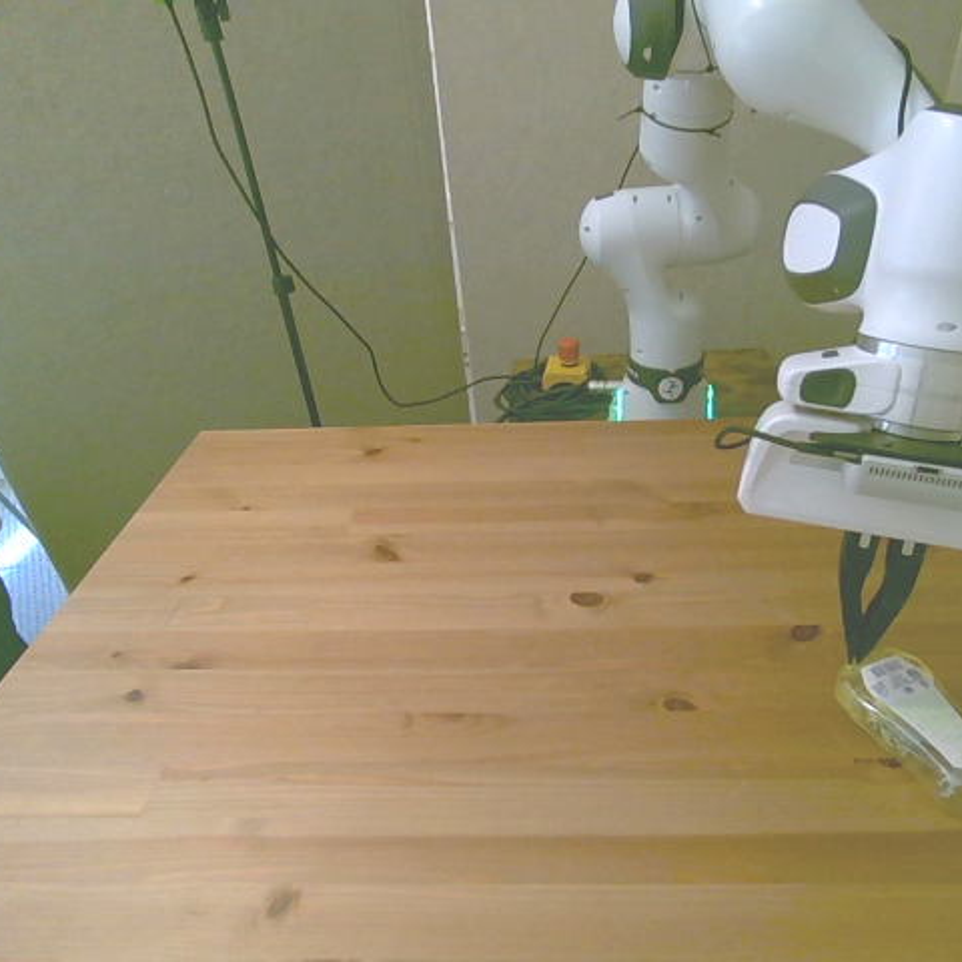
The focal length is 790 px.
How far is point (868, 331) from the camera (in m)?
0.477
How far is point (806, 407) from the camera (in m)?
0.493
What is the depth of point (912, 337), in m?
0.453
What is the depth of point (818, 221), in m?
0.506
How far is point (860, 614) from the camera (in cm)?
53.8
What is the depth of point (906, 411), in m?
0.464
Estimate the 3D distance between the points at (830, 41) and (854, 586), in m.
0.410
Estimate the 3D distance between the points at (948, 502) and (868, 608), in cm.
9.4
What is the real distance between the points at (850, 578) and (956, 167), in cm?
25.7
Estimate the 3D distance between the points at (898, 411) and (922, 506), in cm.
7.3
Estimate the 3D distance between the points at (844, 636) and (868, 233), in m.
0.265
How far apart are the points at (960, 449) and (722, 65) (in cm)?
38.0
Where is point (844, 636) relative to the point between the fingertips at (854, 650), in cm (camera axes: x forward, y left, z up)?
-1.3, 1.2, 1.2
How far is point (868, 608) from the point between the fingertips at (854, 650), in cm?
3.5
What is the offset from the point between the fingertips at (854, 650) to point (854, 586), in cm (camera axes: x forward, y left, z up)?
-2.5, 1.0, 4.8
